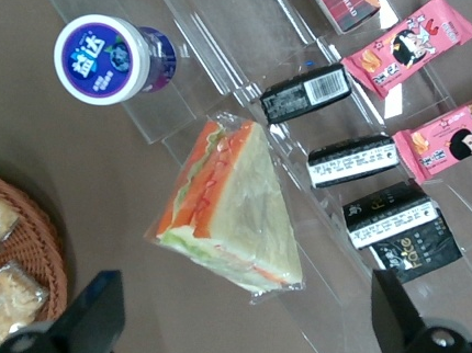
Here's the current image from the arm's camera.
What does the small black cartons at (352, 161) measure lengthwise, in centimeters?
The true length of the small black cartons at (352, 161), not its pixel size, is 7.3 centimeters.
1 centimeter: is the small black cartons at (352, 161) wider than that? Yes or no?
Yes.
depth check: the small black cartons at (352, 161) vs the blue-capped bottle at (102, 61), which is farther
In this photo, of the small black cartons at (352, 161) and the blue-capped bottle at (102, 61), the more distant one is the small black cartons.
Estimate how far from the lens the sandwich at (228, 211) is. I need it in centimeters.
The estimated depth of the sandwich at (228, 211) from the camera is 26.0 centimeters.
